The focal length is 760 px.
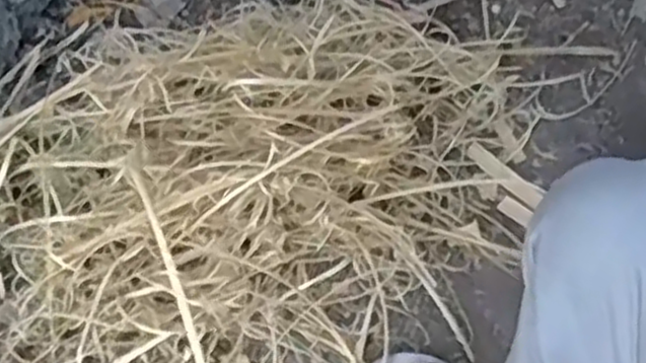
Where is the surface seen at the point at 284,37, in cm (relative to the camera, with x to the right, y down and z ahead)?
(-4.5, -16.9, 88.9)

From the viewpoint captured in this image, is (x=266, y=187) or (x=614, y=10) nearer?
(x=266, y=187)

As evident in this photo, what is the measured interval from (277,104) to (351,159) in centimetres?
11.0

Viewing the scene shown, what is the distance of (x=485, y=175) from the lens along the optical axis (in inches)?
40.46

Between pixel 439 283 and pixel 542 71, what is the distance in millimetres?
360

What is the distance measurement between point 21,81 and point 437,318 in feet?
2.03

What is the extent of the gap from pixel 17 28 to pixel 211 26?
0.32 m

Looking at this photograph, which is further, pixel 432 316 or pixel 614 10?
pixel 614 10

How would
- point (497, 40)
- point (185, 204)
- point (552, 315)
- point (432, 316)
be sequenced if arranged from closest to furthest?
point (552, 315) → point (185, 204) → point (432, 316) → point (497, 40)

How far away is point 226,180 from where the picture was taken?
32.82 inches

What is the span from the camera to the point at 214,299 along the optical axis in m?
0.83

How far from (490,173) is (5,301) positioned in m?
0.62

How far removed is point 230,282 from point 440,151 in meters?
0.35

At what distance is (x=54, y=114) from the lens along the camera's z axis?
83.9 cm

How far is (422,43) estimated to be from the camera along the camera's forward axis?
97.9 centimetres

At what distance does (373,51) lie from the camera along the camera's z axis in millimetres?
993

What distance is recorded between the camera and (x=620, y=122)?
41.12 inches

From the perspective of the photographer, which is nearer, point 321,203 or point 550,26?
point 321,203

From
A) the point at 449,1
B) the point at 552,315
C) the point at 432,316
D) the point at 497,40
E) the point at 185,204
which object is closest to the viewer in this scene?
the point at 552,315

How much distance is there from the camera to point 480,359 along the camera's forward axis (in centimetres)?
89.4

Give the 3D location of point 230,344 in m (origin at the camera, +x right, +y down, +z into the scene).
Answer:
(-0.105, 0.185, 0.879)

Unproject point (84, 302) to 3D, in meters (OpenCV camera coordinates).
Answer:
(-0.256, 0.130, 0.837)

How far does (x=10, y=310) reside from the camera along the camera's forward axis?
83.4 cm
